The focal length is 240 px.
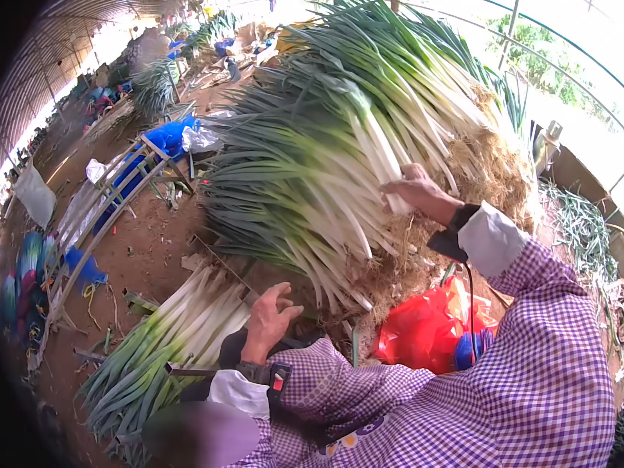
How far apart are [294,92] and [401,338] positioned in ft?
3.415

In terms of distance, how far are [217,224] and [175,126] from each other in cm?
114.9

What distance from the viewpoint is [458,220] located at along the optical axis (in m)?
0.307

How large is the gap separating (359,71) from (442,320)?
2.951 feet

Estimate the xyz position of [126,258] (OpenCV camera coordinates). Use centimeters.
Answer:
(-116.6, 16.0, 116.2)

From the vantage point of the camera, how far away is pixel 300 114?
2.419ft

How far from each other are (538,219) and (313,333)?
1.293 metres

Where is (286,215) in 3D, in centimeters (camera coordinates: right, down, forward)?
(-9.2, -6.5, 85.2)

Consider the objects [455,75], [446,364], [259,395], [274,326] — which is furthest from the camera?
[446,364]

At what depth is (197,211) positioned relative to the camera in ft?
4.164

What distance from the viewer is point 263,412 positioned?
318mm

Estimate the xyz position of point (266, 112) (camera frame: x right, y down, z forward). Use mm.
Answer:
(-177, -435, 786)

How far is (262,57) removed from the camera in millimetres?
1983

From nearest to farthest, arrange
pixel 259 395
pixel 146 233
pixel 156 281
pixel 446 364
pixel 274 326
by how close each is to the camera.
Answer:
pixel 259 395
pixel 274 326
pixel 446 364
pixel 156 281
pixel 146 233

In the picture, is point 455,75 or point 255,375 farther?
point 455,75

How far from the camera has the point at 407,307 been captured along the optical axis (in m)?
0.785

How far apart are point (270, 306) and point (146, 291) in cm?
102.8

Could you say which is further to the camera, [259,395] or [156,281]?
[156,281]

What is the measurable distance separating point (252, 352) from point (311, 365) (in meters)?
0.130

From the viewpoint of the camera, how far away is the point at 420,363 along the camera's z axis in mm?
735

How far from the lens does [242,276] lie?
1008 mm

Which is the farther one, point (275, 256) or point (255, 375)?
point (275, 256)

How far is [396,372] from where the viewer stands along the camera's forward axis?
17.06 inches
